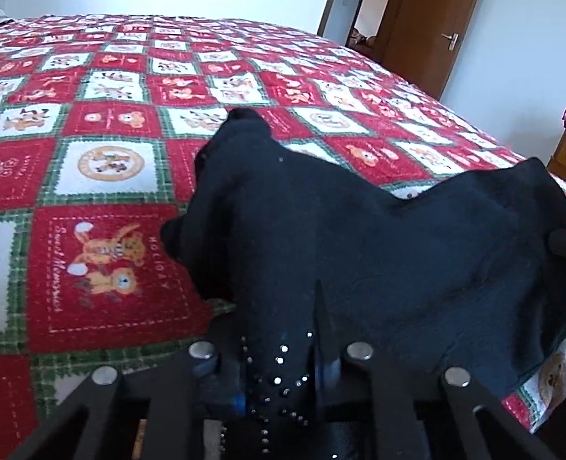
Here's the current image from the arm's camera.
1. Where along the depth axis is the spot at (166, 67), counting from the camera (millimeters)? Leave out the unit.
464
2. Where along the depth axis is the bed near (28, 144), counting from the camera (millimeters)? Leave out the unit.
197
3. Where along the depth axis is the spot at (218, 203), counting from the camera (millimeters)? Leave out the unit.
103
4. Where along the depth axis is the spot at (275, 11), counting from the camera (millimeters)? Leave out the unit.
2046
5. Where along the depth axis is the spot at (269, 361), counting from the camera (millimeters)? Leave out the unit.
80
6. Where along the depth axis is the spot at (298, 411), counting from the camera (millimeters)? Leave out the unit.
76
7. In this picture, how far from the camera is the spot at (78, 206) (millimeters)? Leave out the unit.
171
